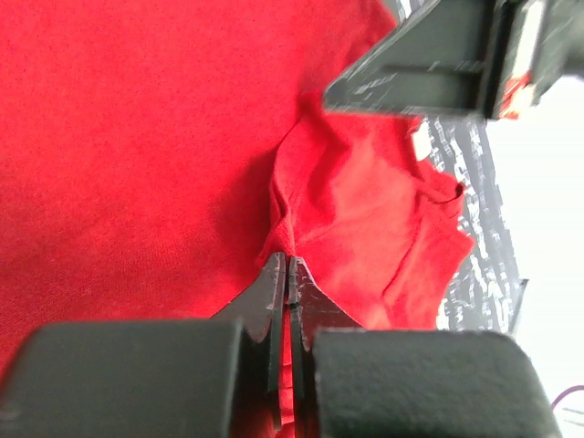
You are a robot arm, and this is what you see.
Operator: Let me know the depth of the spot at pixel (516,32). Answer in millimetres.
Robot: 151mm
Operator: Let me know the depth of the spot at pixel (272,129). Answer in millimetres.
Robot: 198mm
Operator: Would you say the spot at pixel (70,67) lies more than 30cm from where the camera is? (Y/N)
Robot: N
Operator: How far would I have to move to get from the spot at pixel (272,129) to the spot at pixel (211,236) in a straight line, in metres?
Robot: 0.072m
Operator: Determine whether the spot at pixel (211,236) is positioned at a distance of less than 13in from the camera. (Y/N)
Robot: Y
